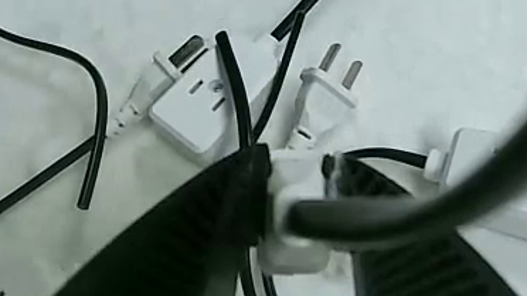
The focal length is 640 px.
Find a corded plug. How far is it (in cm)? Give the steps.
Pixel: (326, 102)
Opposite edges: (298, 92), (357, 104)
Span in pixels = sqrt((357 - 298)^2 + (104 - 92)^2) = 60 px
Actual span ≈ 2.3 cm
Depth = focal length * actual span / span in pixels = 640 * 2.3 / 60 = 24.5 cm
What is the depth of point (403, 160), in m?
0.23
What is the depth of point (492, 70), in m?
0.25
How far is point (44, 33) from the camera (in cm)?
28.5
